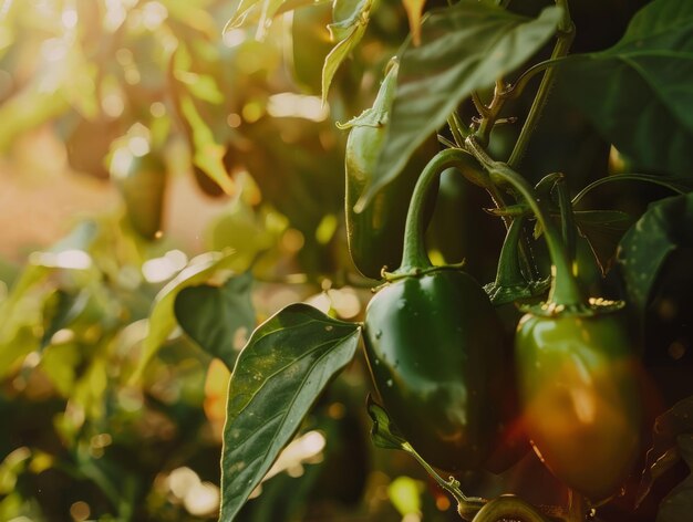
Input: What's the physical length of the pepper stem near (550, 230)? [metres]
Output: About 0.052 meters.
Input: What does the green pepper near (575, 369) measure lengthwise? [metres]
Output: About 0.098 meters.
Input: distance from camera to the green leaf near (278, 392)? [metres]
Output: About 0.358 meters.
